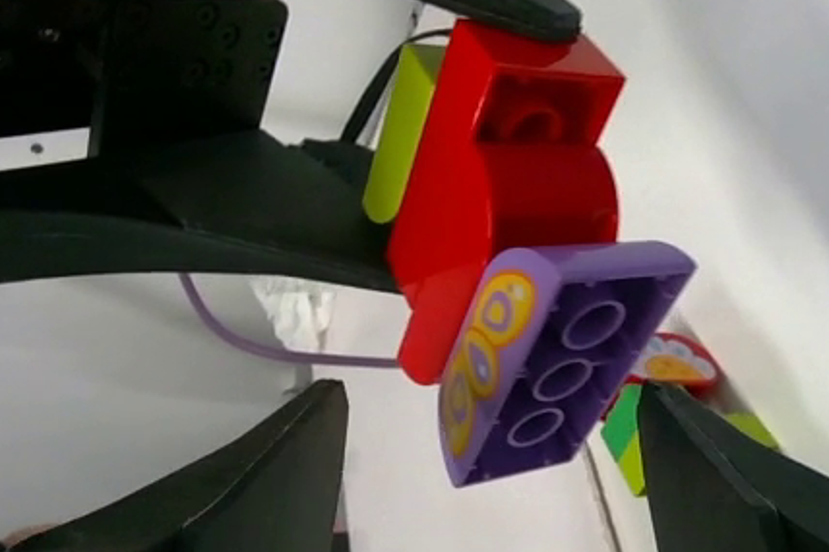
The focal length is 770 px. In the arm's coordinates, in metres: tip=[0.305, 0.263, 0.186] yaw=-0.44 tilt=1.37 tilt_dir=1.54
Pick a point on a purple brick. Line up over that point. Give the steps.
Purple brick: pixel (551, 357)
Where the gripper would land: (491, 397)
Offset right in the picture ≈ 0.007 m
Offset up in the picture ≈ 0.008 m
Picture right, in the arm's axes = (cos(yaw), sin(yaw)) = (cos(-0.44), sin(-0.44)) = (0.905, -0.426)
Picture up, in the arm's axes = (-sin(yaw), cos(yaw)) = (0.426, 0.905)
Move = offset right × picture right + offset up × picture up = 0.007 × (0.905, -0.426) + 0.008 × (0.426, 0.905) = (0.010, 0.004) m
Goal = tip + move = (0.305, 0.263) + (0.010, 0.004) = (0.315, 0.267) m
Length of the move = √(0.010² + 0.004²) = 0.011 m
Already lined up (within 0.02 m)? 0.011 < 0.02, so yes
